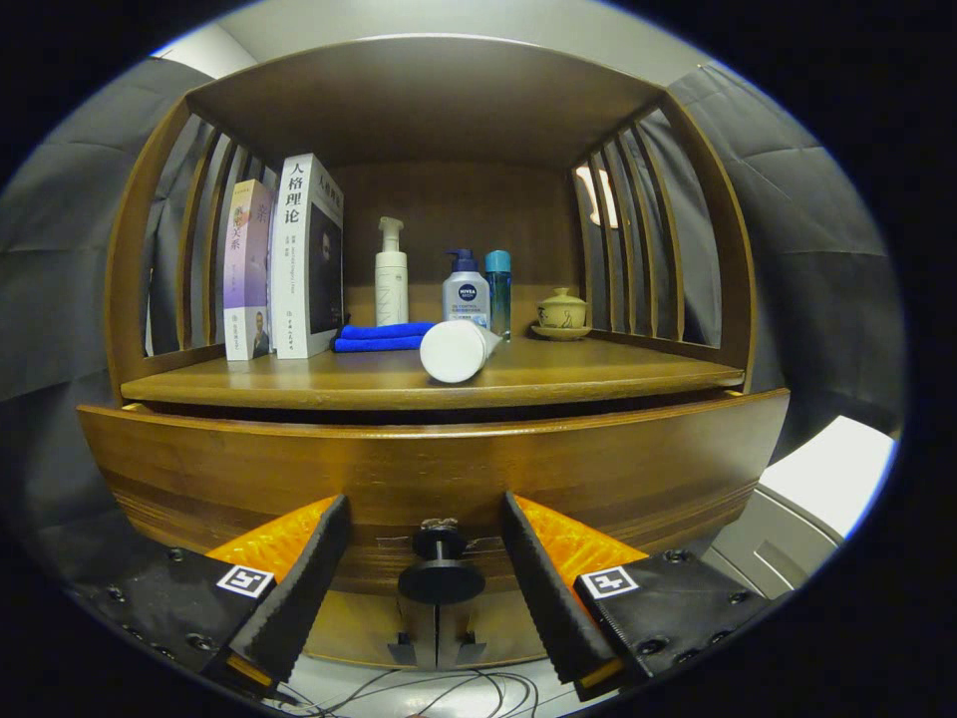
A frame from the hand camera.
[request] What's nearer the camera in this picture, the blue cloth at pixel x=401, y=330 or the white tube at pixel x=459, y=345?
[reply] The white tube
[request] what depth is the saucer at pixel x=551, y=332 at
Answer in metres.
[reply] 0.429 m
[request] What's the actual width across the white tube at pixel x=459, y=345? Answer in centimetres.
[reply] 3.8 cm
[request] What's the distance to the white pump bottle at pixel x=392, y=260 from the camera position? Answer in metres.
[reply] 0.397 m
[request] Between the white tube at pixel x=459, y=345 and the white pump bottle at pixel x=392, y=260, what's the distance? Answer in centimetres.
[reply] 26.9 cm
